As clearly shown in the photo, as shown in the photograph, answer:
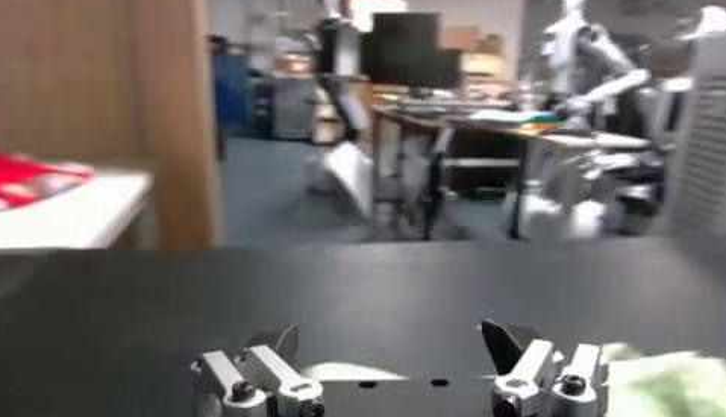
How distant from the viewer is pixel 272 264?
581mm

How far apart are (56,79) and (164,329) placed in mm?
1091

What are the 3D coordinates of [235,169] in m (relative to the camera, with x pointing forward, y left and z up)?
(4.750, 1.204, 0.371)

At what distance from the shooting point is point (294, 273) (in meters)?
0.56

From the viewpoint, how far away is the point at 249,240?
2.95 meters

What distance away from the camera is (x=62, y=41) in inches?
48.52

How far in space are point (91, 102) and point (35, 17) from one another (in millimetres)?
221

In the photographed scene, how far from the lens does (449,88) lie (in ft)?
13.41

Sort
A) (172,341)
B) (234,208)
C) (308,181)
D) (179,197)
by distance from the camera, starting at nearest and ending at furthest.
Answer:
(172,341), (179,197), (234,208), (308,181)

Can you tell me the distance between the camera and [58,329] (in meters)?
0.43

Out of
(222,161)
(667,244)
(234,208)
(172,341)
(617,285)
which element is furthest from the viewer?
(222,161)

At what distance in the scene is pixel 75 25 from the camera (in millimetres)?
1232

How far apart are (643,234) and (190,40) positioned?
308.4 cm

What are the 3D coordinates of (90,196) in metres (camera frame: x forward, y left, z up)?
(0.850, 0.463, 0.020)

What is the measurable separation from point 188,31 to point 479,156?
11.352ft

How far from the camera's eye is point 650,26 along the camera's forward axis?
741.0cm

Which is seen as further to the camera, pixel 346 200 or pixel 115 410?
pixel 346 200

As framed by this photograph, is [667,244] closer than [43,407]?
No

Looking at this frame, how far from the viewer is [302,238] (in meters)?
2.99

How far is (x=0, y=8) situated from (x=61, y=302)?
1031mm

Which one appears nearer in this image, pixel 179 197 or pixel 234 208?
pixel 179 197

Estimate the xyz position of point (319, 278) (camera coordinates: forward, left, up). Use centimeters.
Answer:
(54.9, 4.8, -7.7)

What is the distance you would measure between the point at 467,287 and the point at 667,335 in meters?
0.19
